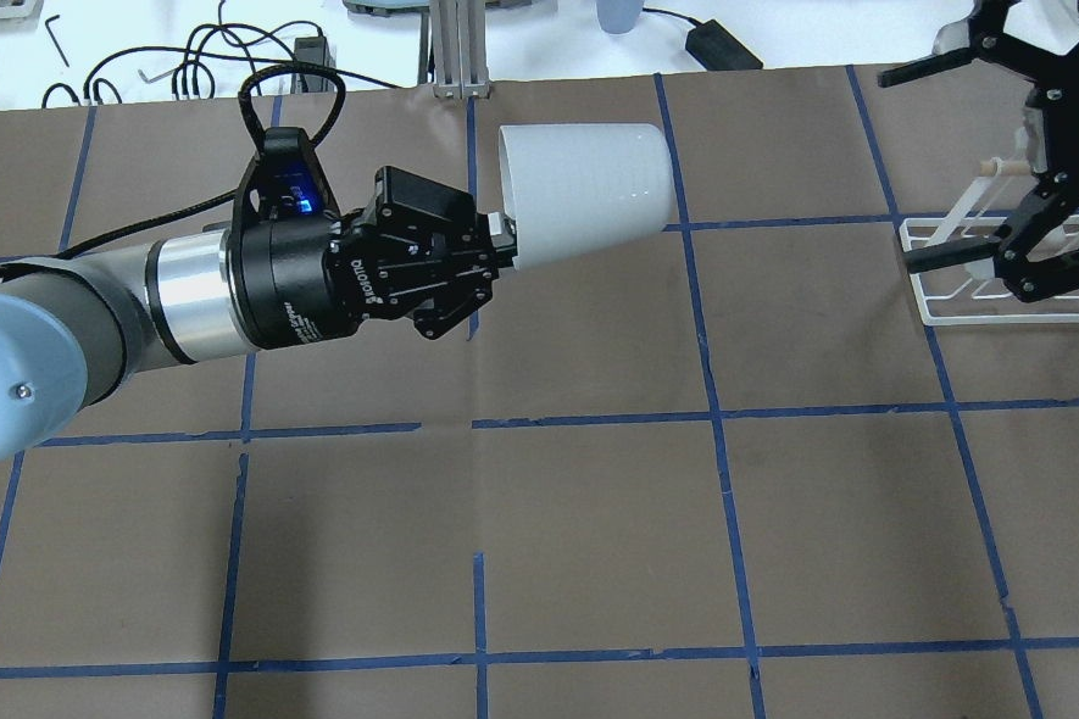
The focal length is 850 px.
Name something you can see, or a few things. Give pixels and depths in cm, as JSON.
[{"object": "aluminium frame post", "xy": [460, 48], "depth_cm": 99.7}, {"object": "blue cup on desk", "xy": [616, 16], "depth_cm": 117.9}, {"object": "black power adapter", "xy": [713, 45], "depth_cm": 115.5}]
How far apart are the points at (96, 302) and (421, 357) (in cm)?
49.3
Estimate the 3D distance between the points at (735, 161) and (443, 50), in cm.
36.7
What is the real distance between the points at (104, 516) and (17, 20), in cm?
88.8
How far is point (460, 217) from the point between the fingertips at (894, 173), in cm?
22.1
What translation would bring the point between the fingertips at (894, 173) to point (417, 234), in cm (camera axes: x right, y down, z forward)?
-24.2, 1.8, 5.2
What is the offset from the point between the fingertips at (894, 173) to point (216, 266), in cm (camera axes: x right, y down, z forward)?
-35.5, 3.7, 5.0
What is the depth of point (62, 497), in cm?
87.3
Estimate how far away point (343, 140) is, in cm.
105.2
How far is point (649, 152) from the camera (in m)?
0.43
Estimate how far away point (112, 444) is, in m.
0.90
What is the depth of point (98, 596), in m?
0.83
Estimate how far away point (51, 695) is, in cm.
79.5
